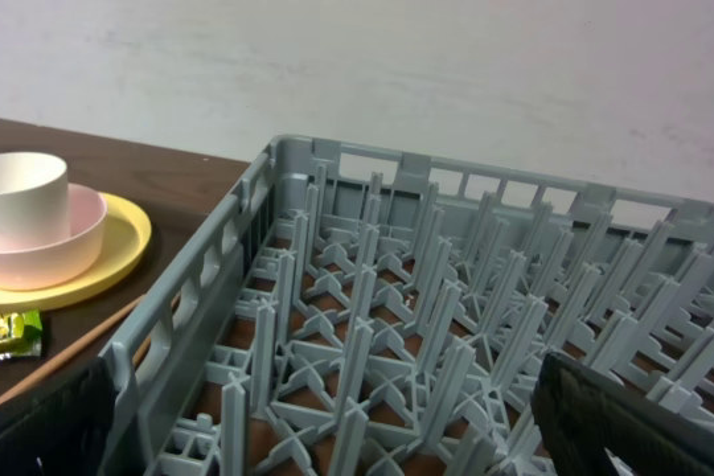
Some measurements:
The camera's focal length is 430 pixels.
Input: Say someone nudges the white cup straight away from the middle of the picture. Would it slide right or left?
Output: left
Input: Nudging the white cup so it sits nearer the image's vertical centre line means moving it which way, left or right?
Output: right
